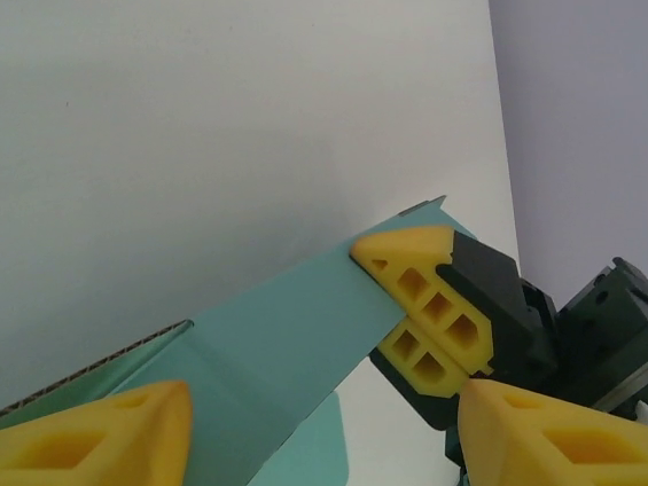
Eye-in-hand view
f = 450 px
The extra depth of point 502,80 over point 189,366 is 55.1cm.
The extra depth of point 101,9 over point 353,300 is 3.5cm.
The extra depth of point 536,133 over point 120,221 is 45.9cm.
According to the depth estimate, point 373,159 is 36.8cm from the camera.
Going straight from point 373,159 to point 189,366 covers 28.5cm.
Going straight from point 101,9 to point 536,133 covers 62.3cm.
